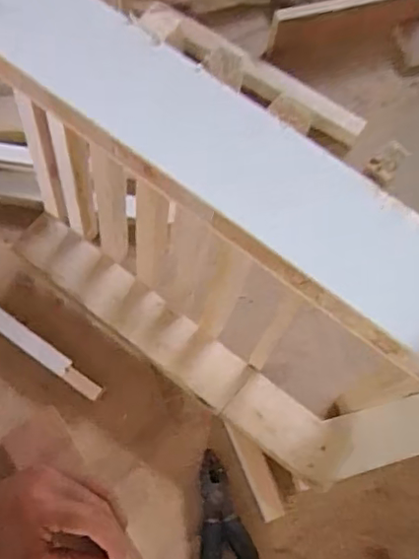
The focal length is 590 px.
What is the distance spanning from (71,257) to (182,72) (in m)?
0.285

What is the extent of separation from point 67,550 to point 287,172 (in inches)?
12.72

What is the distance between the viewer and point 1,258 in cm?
57.4

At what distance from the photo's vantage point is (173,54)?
0.874 feet

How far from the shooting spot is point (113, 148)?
25.3 cm

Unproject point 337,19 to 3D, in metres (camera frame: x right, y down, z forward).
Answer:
(0.134, -0.271, 0.676)

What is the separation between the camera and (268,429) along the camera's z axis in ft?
1.569

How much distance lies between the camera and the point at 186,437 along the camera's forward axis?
507 millimetres

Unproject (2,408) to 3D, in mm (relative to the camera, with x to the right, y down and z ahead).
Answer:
(-185, 117, 500)

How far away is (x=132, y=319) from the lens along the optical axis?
0.503 m

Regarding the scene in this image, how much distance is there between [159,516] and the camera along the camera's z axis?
0.475m

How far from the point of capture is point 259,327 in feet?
1.866

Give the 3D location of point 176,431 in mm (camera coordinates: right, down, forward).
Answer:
(-30, 138, 509)

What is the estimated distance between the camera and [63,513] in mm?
394
